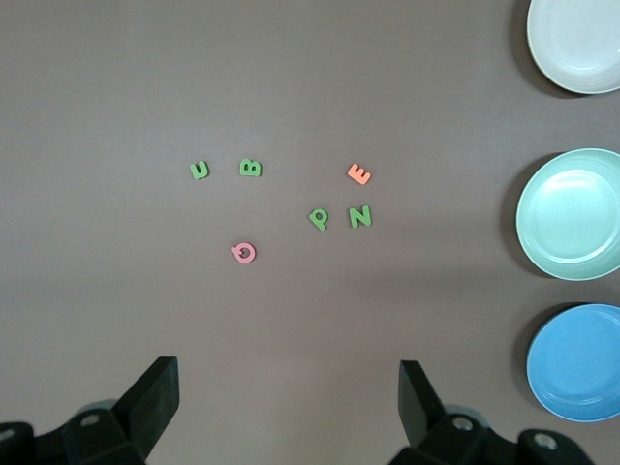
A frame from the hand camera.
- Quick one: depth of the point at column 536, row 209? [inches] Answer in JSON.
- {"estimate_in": 22.6}
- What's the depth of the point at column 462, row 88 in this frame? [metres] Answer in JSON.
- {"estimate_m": 0.558}
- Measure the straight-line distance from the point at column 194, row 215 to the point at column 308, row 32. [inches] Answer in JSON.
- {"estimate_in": 12.9}
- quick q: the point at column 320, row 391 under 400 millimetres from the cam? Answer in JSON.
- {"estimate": false}
